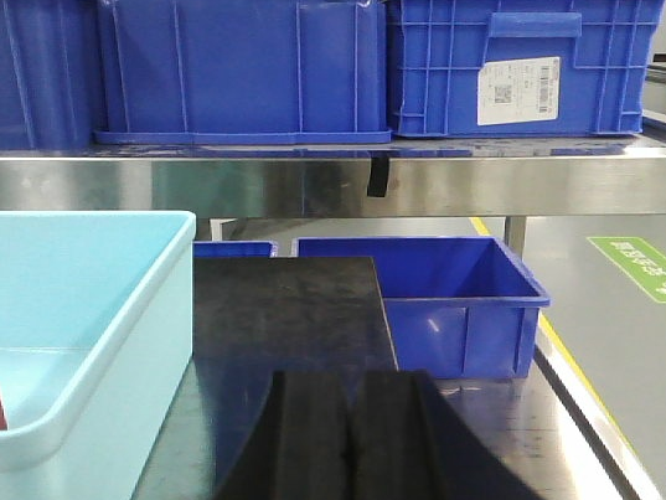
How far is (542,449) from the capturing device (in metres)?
0.968

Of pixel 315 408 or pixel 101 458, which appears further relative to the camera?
pixel 101 458

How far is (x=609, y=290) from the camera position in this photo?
2.417m

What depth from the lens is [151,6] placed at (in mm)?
698

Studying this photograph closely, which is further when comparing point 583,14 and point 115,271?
point 583,14

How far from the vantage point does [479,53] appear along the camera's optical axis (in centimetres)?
72.3

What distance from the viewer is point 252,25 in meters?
0.705

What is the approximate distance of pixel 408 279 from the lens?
1.331 metres

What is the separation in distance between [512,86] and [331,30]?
227 millimetres

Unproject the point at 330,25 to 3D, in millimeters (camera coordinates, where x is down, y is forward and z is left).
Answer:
(-258, 706, 3)

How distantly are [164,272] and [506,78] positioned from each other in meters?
0.540

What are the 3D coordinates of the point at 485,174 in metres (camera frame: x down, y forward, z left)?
(-0.071, 0.576, -0.144)

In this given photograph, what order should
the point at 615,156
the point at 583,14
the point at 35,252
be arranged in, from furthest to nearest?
1. the point at 583,14
2. the point at 615,156
3. the point at 35,252

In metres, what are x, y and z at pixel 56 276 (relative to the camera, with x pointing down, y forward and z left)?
(0.018, 0.425, 0.188)

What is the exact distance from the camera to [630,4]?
0.700 meters

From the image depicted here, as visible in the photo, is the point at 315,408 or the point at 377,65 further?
the point at 377,65

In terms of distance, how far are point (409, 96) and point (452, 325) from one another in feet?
1.635

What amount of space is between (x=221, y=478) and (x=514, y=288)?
0.969 meters

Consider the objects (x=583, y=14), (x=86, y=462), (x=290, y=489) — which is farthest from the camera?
(x=583, y=14)

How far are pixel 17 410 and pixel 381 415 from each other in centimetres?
34.8

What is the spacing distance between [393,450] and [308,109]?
0.677m

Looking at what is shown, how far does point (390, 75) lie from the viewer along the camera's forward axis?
0.756 metres

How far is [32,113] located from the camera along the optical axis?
62.7cm
